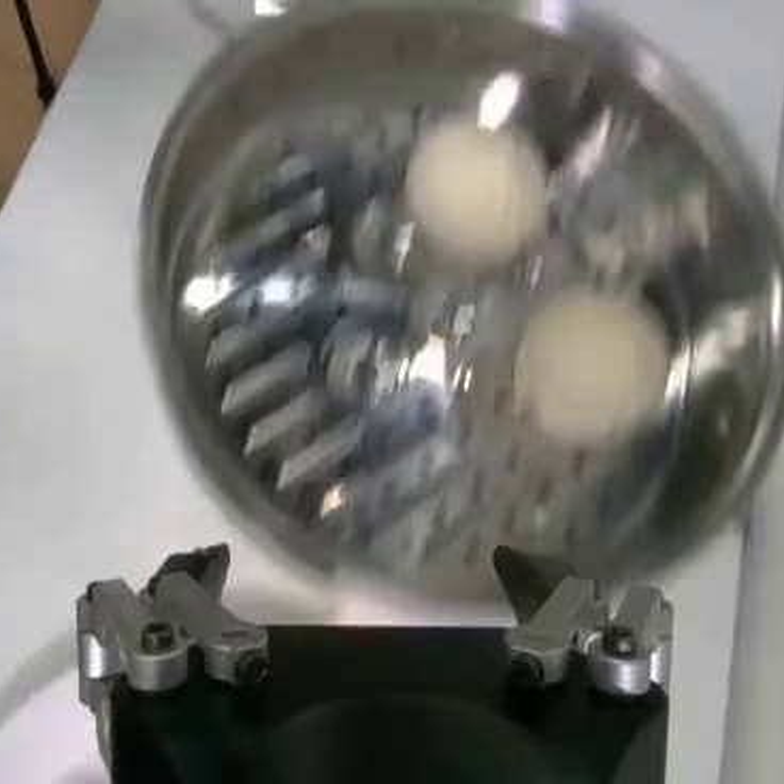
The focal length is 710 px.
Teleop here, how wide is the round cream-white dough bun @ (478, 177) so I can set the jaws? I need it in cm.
Best guess: 7.4 cm.

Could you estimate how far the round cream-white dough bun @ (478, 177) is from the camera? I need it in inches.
Its depth is about 14.0 in.

